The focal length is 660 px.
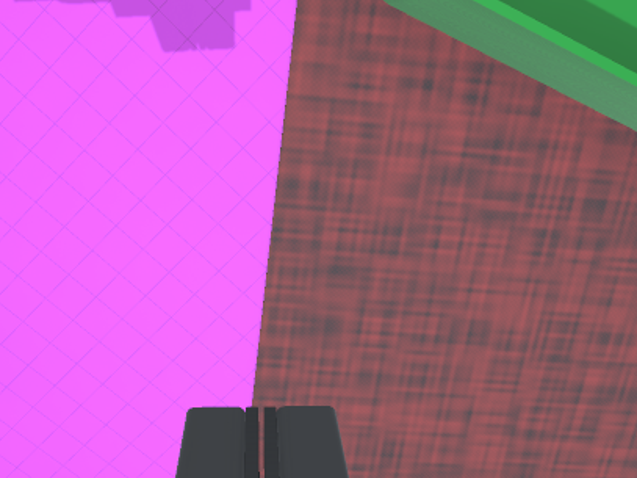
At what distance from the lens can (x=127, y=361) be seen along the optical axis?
312 mm

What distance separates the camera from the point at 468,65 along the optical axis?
294mm

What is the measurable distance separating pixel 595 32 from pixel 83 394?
284 mm

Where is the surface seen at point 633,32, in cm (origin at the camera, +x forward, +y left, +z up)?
(29.9, -13.4, 8.8)

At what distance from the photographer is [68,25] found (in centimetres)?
26.2

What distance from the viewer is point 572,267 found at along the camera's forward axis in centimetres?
33.3

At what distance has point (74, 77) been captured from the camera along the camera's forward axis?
26.8cm

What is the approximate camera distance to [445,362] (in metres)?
0.339

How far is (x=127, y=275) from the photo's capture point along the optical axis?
11.75 inches

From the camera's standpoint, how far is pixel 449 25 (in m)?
0.263

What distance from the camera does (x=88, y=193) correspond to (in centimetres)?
28.4

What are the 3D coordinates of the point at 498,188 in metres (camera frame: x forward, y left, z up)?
(0.314, -0.082, 0.023)

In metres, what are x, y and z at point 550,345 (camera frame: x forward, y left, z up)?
(0.346, -0.115, -0.053)
